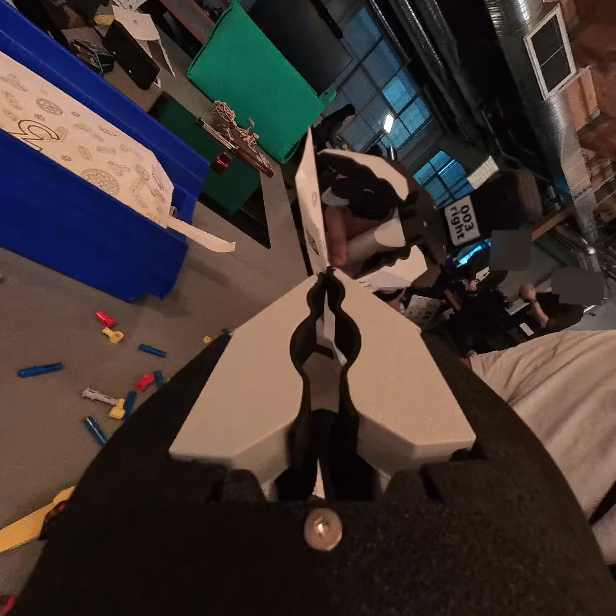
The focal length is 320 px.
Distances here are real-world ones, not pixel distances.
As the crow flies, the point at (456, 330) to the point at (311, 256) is 2.391m.
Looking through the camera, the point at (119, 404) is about 0.266m away.
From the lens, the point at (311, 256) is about 0.157m away.
